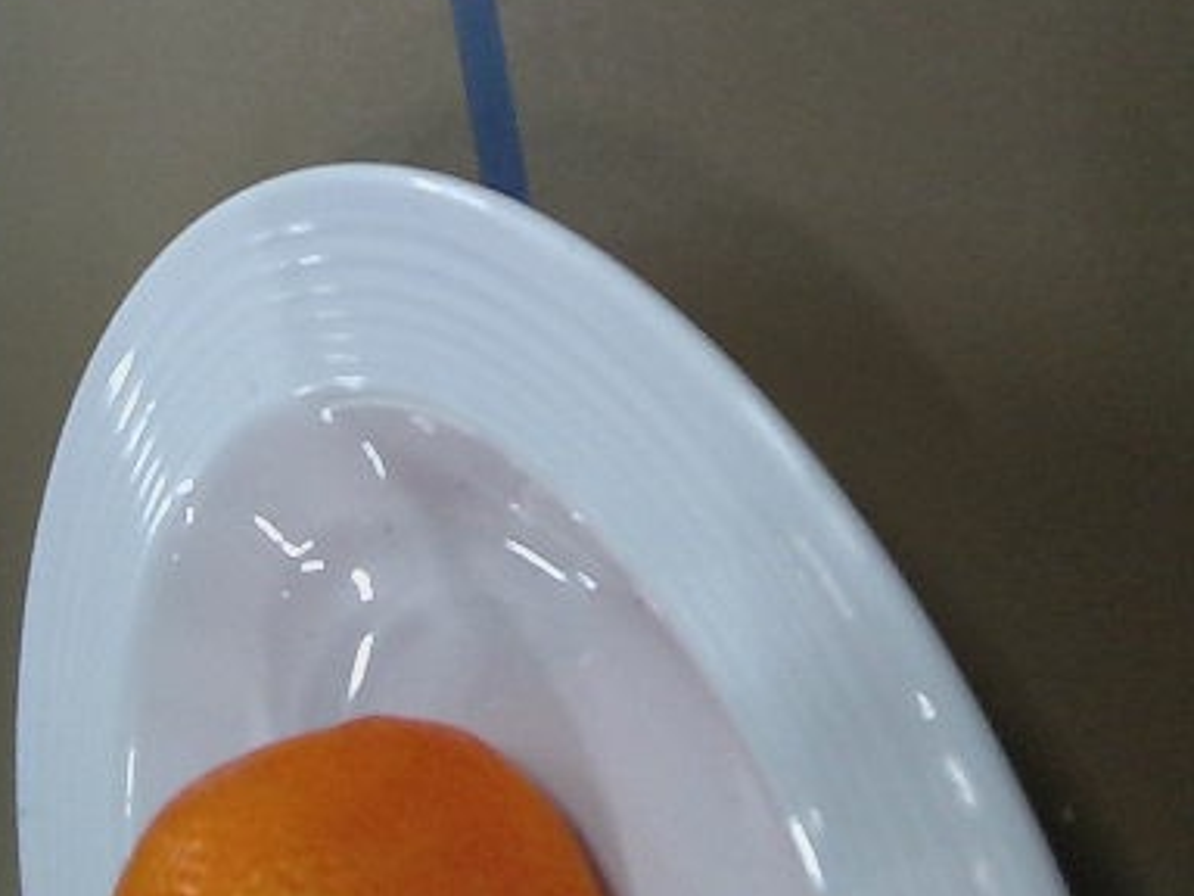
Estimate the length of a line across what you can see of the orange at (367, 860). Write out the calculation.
Physical size: about 5.9 cm
Opposite edges: (132, 860), (592, 860)
Size in pixels = 592 - 132 = 460 px
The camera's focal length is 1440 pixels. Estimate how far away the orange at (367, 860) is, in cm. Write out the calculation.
Distance = focal length * physical size / size in pixels = 1440 * 5.9 / 460 = 18.5 cm
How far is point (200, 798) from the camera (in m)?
0.186
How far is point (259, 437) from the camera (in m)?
0.215
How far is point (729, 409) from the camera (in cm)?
13.3
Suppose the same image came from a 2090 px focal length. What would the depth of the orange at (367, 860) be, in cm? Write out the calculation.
Distance = focal length * physical size / size in pixels = 2090 * 5.9 / 460 = 26.8 cm
